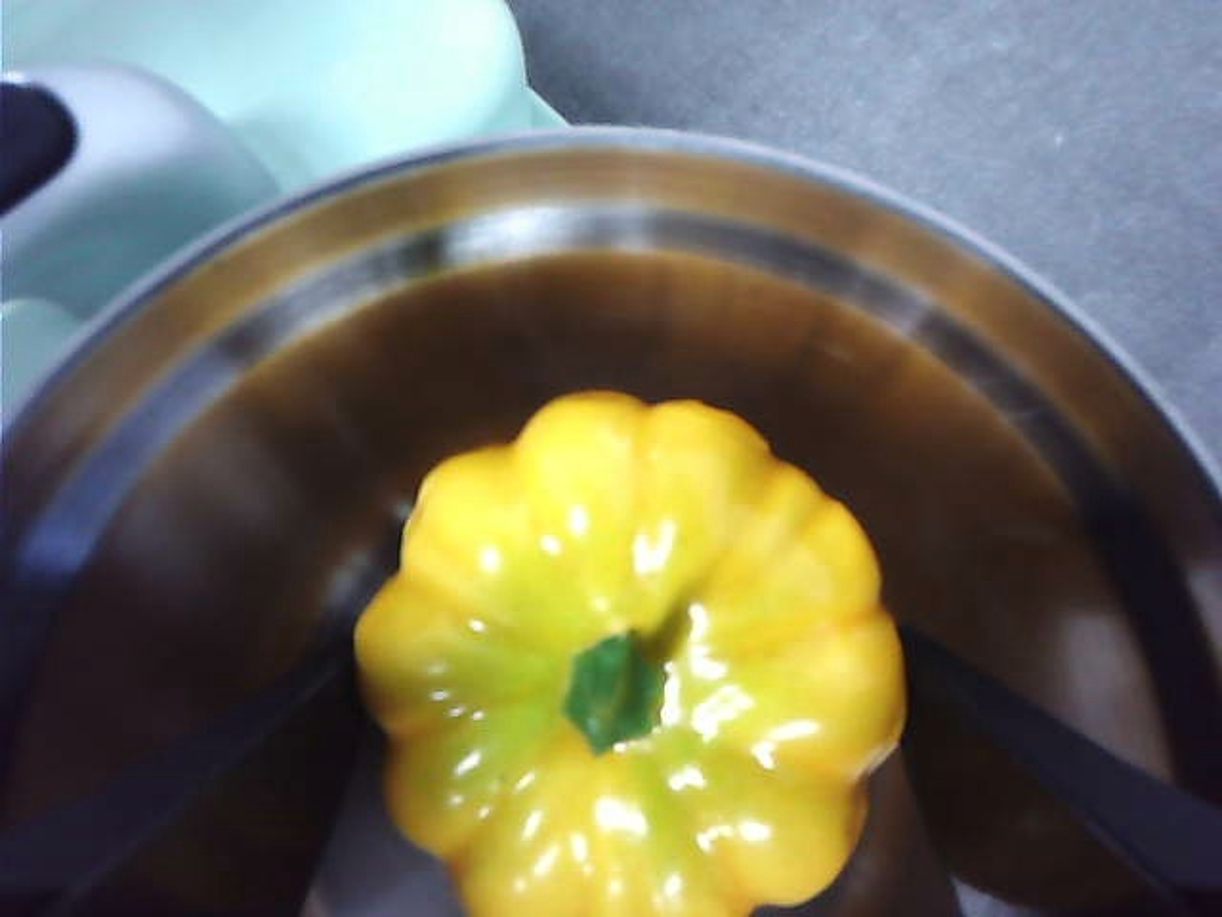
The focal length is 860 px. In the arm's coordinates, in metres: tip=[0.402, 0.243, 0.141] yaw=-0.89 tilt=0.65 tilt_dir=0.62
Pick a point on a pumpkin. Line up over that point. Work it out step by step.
Pumpkin: pixel (629, 648)
Going straight down, the gripper lands at: (633, 662)
Error right in the picture ≈ -0.002 m
Error up in the picture ≈ 0.000 m
Picture right, in the arm's axes = (cos(yaw), sin(yaw)) = (cos(-0.89), sin(-0.89)) = (0.629, -0.777)
Picture up, in the arm's axes = (-sin(yaw), cos(yaw)) = (0.777, 0.629)
Move = error right × picture right + error up × picture up = -0.002 × (0.629, -0.777) + 0.000 × (0.777, 0.629) = (-0.001, 0.002) m
Target = tip + move = (0.402, 0.243) + (-0.001, 0.002) = (0.401, 0.245) m
Distance to move = √((-0.001)² + 0.002²) = 0.002 m
Lined up before moving (within 0.02 m)? 0.002 < 0.02, so yes
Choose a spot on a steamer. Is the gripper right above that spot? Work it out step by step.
Steamer: pixel (228, 461)
Going straight down, the gripper lands at: (633, 662)
Error right in the picture ≈ -0.054 m
Error up in the picture ≈ 0.024 m
Picture right, in the arm's axes = (cos(yaw), sin(yaw)) = (cos(-0.89), sin(-0.89)) = (0.629, -0.777)
Picture up, in the arm's axes = (-sin(yaw), cos(yaw)) = (0.777, 0.629)
Move = error right × picture right + error up × picture up = -0.054 × (0.629, -0.777) + 0.024 × (0.777, 0.629) = (-0.015, 0.057) m
Target = tip + move = (0.402, 0.243) + (-0.015, 0.057) = (0.387, 0.300) m
Distance to move = √((-0.015)² + 0.057²) = 0.059 m
Lined up (within 0.02 m)? 0.059 ≥ 0.02, so no
